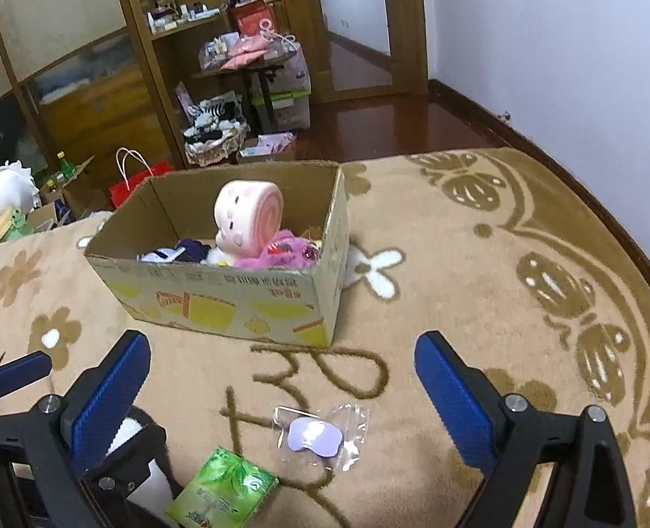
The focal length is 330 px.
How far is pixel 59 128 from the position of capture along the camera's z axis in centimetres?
112.3

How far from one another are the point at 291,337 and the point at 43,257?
0.522 m

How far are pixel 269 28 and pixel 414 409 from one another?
1742mm

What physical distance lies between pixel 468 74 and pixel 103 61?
6.103 feet

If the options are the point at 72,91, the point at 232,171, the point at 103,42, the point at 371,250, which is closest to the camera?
the point at 232,171

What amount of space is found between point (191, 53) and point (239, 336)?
146.0cm

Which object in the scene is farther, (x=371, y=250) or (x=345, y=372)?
(x=371, y=250)

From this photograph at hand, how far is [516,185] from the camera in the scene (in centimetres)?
44.2

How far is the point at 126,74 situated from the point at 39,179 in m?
0.772

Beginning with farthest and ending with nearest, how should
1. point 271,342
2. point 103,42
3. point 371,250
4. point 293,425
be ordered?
point 103,42
point 371,250
point 271,342
point 293,425

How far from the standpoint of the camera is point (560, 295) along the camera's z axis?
0.972 ft

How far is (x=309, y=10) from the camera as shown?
57.16 inches

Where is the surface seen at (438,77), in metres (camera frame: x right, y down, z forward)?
(0.780, -1.192, 1.833)

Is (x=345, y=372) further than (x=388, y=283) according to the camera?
No

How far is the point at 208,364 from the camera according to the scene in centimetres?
30.0

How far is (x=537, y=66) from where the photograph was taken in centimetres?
98.4

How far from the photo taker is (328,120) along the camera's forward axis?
5.720 feet

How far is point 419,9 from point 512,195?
5.988 ft

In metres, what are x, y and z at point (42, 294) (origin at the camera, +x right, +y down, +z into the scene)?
(-0.446, 0.060, 0.385)

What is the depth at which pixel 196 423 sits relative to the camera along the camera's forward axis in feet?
0.847

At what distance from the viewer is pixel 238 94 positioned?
4.680 feet

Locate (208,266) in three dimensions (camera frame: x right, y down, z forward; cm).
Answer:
(-8.6, 0.3, 23.4)

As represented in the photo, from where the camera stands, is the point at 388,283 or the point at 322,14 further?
the point at 322,14
